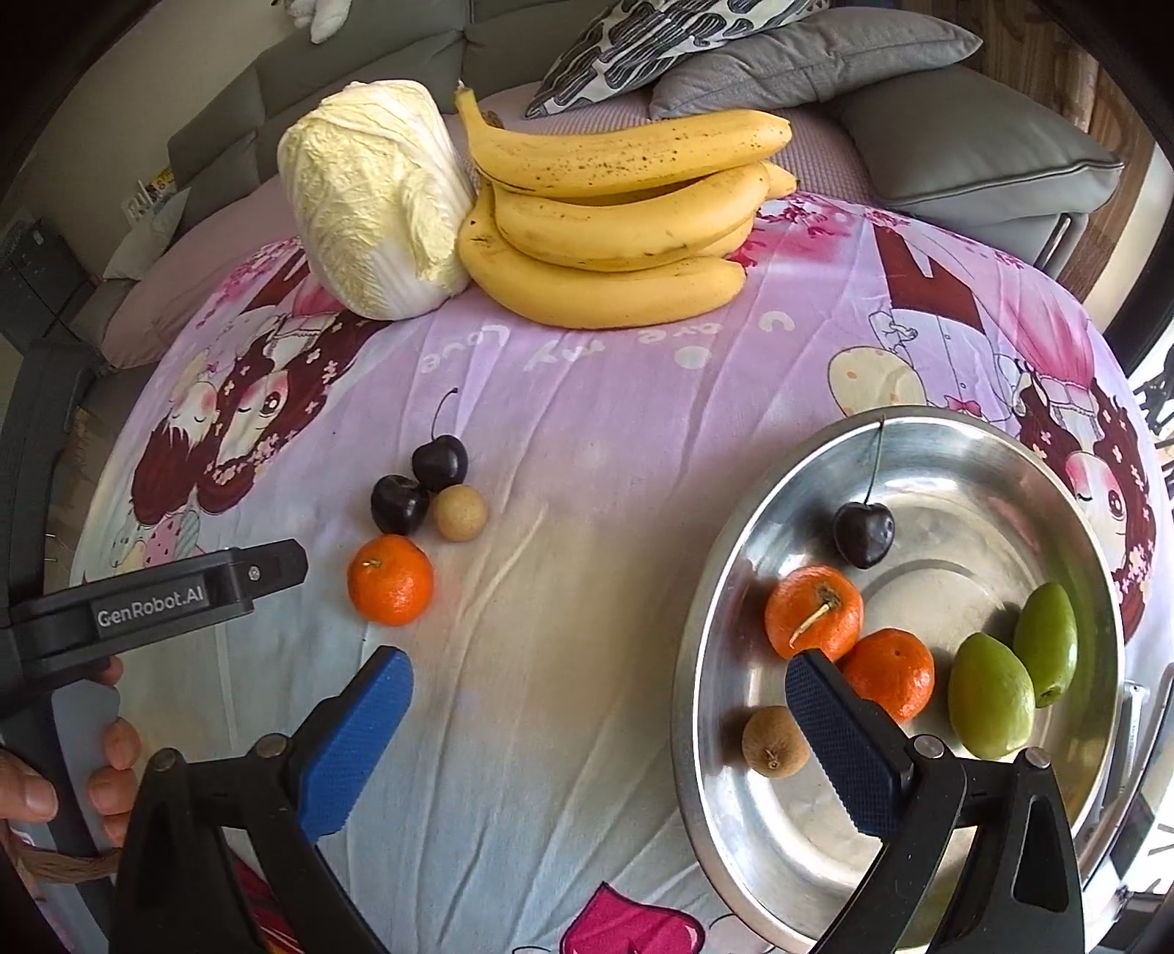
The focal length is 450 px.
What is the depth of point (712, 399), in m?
0.207
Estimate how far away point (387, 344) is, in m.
0.268
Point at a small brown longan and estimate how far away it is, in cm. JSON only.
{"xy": [776, 750], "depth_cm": 13.1}
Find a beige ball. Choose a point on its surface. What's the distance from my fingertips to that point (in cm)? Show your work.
Where the fingertips would meet: pixel (599, 642), depth: about 12.9 cm
Beige ball: pixel (458, 508), depth: about 19.1 cm
Ahead = object depth - fingertip depth = 19.1 - 12.9 = 6.2 cm
Right of the fingertips: about -6.1 cm
Down from the fingertips: about -4.1 cm
Total distance = sqrt(ahead^2 + right^2 + down^2) = sqrt(6.2^2 + (-6.1)^2 + (-4.1)^2) = 9.6 cm
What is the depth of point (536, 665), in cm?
17.5
